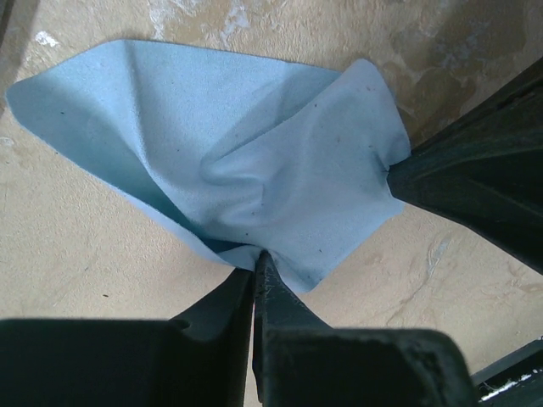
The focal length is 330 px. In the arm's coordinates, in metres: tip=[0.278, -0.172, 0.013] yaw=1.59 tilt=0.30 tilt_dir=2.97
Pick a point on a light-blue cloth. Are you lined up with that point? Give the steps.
Light-blue cloth: at (280, 170)
Going straight down, the gripper lands at: (257, 258)
Offset right in the image ≈ 0.008 m
Offset up in the image ≈ 0.050 m
Image right, in the arm's axes = (cos(yaw), sin(yaw)) = (cos(1.59), sin(1.59)) = (-0.019, 1.000)
Image up, in the arm's axes = (-sin(yaw), cos(yaw)) = (-1.000, -0.019)
Move = offset right · image right + offset up · image up = 0.008 · (-0.019, 1.000) + 0.050 · (-1.000, -0.019) = (-0.050, 0.007) m
Goal = tip + move = (0.278, -0.172) + (-0.050, 0.007) = (0.228, -0.165) m
Length of the move = √((-0.050)² + 0.007²) = 0.050 m
Lined up (within 0.02 m)? 0.050 ≥ 0.02, so no
